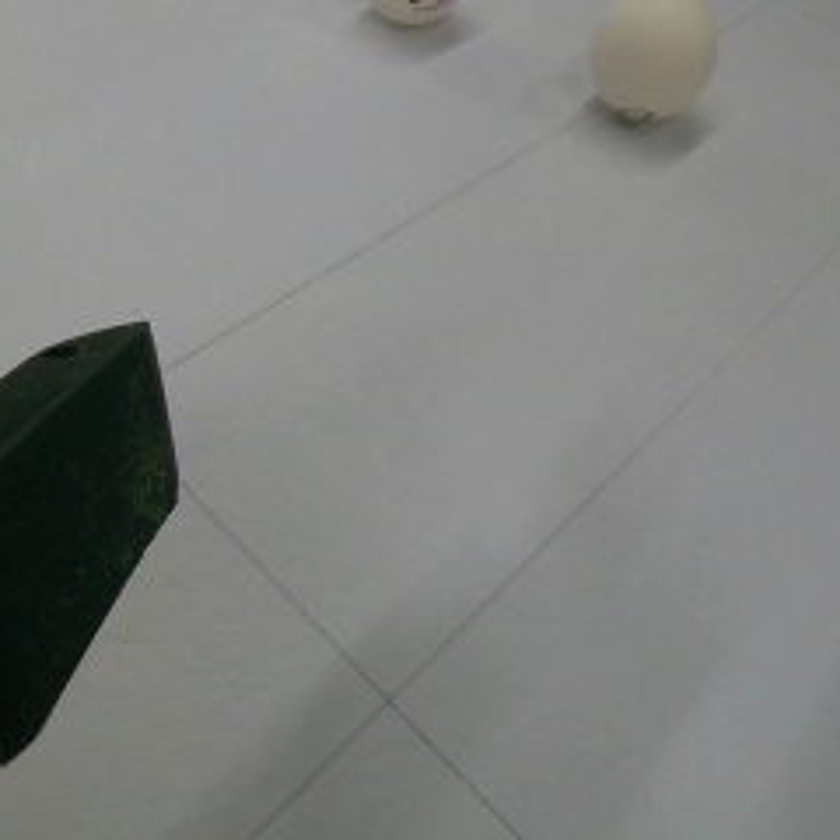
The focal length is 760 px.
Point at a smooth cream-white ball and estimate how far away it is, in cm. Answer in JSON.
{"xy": [652, 54], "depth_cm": 22.5}
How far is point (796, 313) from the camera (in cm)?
20.3
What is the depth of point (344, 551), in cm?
14.9
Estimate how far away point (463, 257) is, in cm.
20.4
